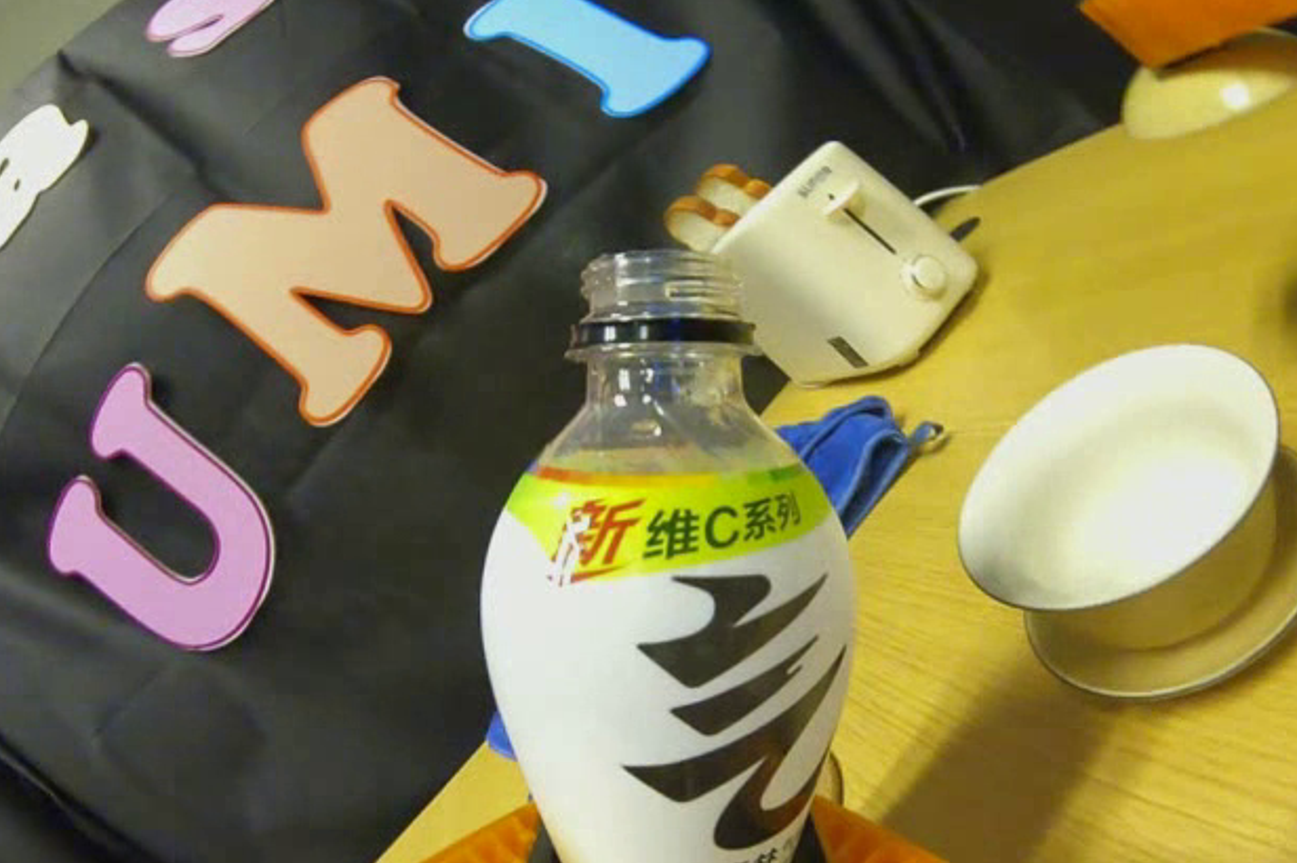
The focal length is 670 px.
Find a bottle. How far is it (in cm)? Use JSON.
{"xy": [666, 558], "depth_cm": 8.3}
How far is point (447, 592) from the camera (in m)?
0.675
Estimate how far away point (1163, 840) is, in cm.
11.0
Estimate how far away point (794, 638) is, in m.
0.086
